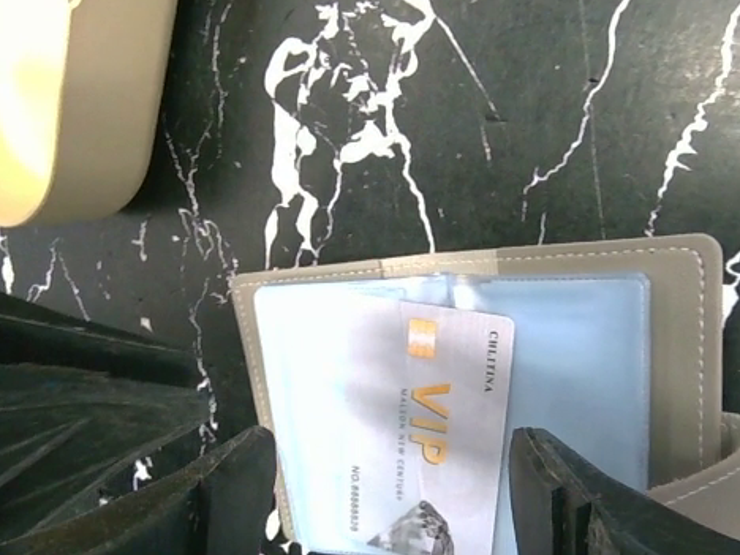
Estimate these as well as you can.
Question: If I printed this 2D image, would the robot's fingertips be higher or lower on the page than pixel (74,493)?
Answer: Higher.

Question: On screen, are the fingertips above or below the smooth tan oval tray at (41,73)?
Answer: Below.

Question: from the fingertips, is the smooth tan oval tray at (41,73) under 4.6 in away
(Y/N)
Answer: N.

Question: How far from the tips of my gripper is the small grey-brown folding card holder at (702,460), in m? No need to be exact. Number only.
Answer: 0.08

